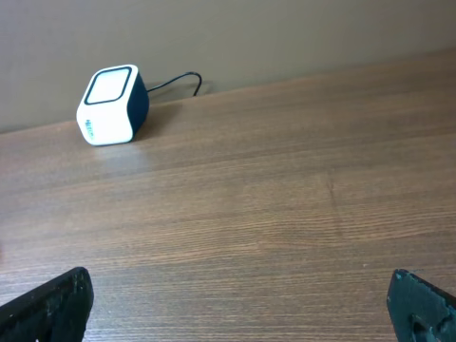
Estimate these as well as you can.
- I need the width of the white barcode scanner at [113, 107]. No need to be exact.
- The true width of the white barcode scanner at [113, 107] is 11 cm.
